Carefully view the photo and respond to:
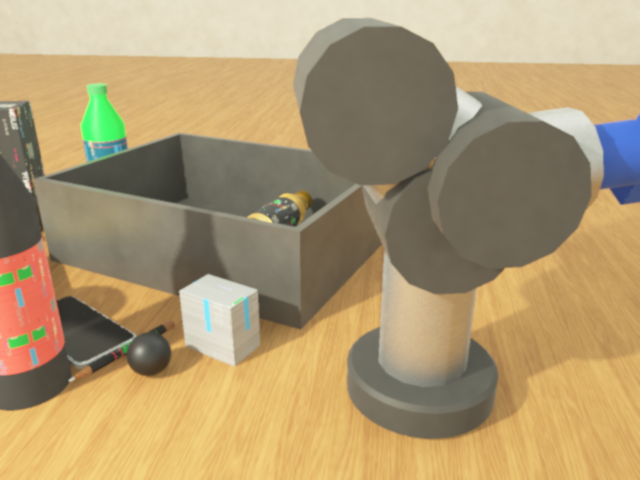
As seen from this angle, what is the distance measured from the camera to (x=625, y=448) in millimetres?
476

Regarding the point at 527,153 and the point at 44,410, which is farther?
the point at 44,410

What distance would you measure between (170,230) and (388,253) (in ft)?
1.122

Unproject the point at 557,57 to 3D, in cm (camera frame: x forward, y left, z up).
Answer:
(294.3, -123.0, 94.5)

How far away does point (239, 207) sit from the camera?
0.988 metres

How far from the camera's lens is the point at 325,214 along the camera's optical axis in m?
0.644

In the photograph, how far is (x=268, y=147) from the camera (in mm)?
917

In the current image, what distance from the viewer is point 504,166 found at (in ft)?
1.219

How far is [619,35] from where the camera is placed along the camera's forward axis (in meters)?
2.864

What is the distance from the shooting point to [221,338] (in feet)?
1.877

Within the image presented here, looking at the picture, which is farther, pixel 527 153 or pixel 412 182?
pixel 412 182

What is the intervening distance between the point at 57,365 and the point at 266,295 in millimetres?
224

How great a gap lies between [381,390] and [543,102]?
1711 mm

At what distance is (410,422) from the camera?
47.7cm

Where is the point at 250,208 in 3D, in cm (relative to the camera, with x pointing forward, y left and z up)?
(97.8, 12.0, 5.4)

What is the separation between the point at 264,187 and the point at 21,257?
1.674 feet

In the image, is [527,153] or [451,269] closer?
[527,153]

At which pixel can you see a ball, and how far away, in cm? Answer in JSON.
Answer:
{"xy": [148, 354], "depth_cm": 54.1}

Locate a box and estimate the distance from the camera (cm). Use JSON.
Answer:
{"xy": [220, 319], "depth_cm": 56.3}
